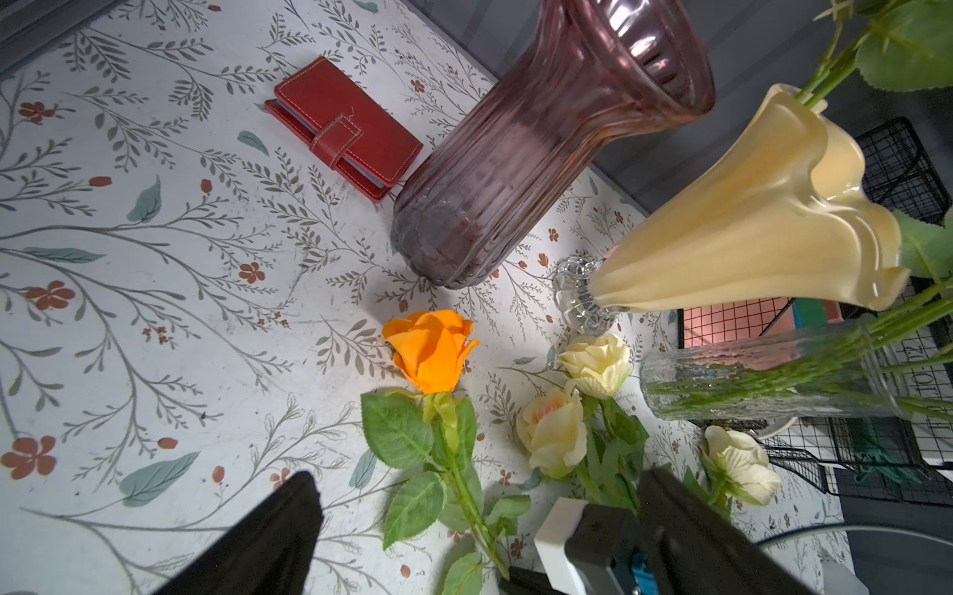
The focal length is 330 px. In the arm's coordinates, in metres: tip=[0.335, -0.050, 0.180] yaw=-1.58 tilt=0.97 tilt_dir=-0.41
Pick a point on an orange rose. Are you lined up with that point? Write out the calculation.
Orange rose: at (430, 350)
Going straight down, the gripper lands at: (355, 463)
Offset right in the picture ≈ 0.028 m
Offset up in the picture ≈ 0.064 m
Picture right, in the arm's axes = (cos(yaw), sin(yaw)) = (cos(-1.58), sin(-1.58)) = (-0.009, -1.000)
Picture up, in the arm's axes = (-sin(yaw), cos(yaw)) = (1.000, -0.009)
Move = offset right * picture right + offset up * picture up = 0.028 * (-0.009, -1.000) + 0.064 * (1.000, -0.009) = (0.064, -0.029) m
Target = tip + move = (0.335, -0.050) + (0.064, -0.029) = (0.399, -0.079) m
Distance to move = sqrt(0.064^2 + (-0.029)^2) = 0.070 m
Lined up (within 0.02 m)? 0.070 >= 0.02, so no
